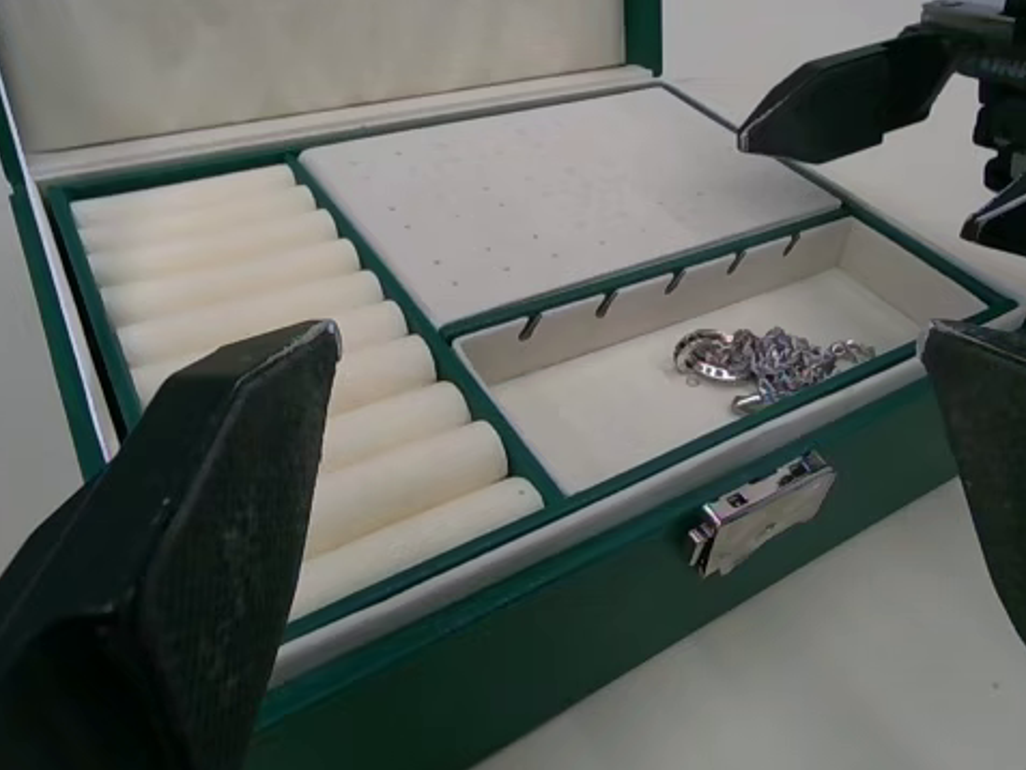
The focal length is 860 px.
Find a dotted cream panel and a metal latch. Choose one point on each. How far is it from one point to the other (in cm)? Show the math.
Dotted cream panel: at (560, 192), depth ≈ 25.6 cm
Metal latch: at (758, 508), depth ≈ 16.5 cm
Gap across the image ≈ 7.9 cm
Depth gap = 25.6 - 16.5 = 9.1 cm
Distance = √(gap across the image² + depth gap²) = √(7.9² + 9.1²) = 12.1 cm
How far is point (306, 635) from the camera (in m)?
0.130
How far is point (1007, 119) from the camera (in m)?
0.223
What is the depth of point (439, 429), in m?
0.176
